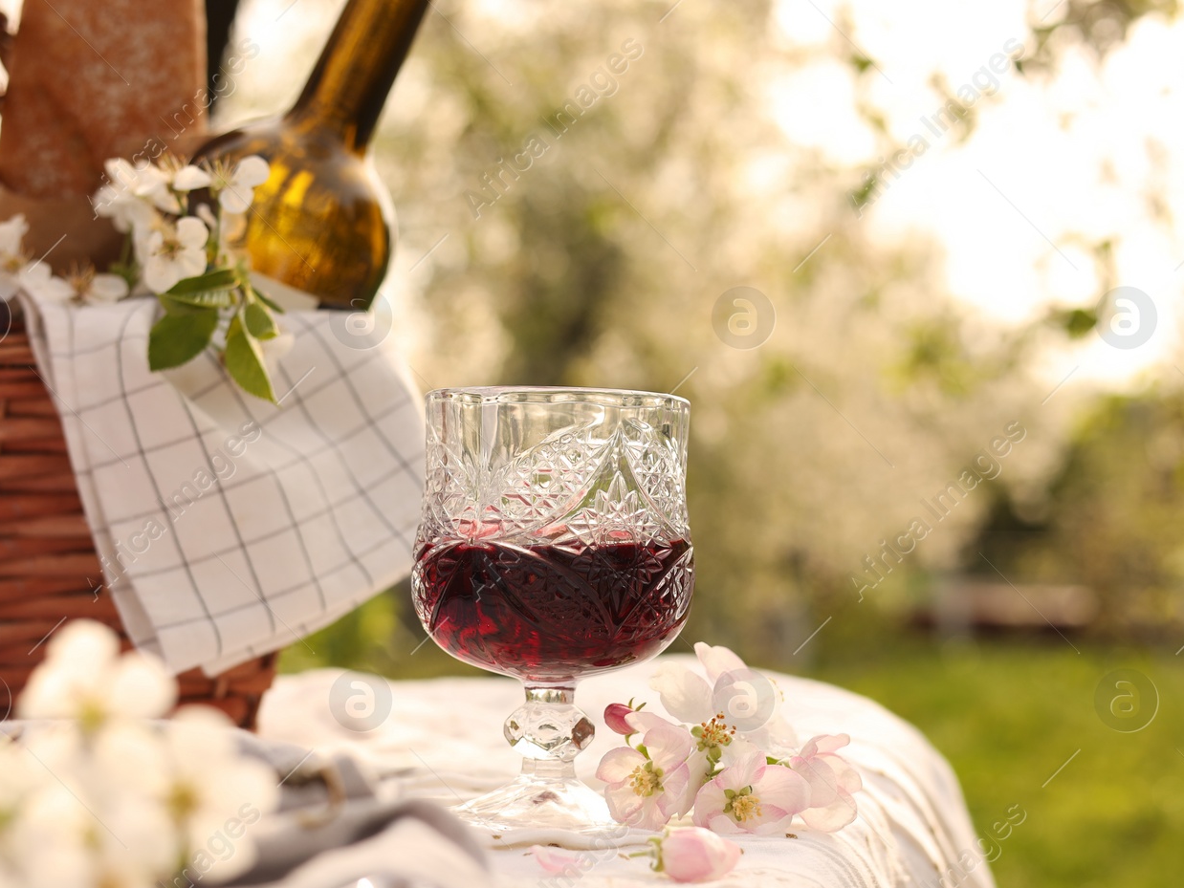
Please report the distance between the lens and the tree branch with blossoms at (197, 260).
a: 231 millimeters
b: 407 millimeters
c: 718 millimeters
c: 718 millimeters
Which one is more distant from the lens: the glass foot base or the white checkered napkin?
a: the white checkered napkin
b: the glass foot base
a: the white checkered napkin
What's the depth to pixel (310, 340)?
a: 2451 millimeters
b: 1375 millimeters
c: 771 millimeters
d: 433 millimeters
c: 771 millimeters
